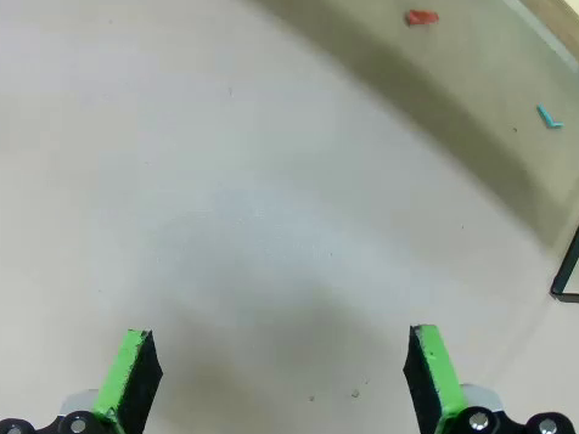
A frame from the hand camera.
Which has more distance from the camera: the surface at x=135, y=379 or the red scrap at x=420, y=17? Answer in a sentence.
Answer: Between the red scrap at x=420, y=17 and the surface at x=135, y=379, the object deeper in the scene is the red scrap at x=420, y=17.
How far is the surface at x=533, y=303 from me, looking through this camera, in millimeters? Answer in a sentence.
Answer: The depth of the surface at x=533, y=303 is 273 mm.
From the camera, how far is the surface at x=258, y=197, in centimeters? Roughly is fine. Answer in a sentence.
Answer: The camera is separated from the surface at x=258, y=197 by 25 cm.
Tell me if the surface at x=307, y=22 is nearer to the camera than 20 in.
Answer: yep
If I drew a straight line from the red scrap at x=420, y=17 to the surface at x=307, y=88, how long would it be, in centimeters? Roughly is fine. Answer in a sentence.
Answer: The surface at x=307, y=88 lies at a distance from the red scrap at x=420, y=17 of about 10 cm.
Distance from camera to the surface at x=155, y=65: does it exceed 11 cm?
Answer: yep
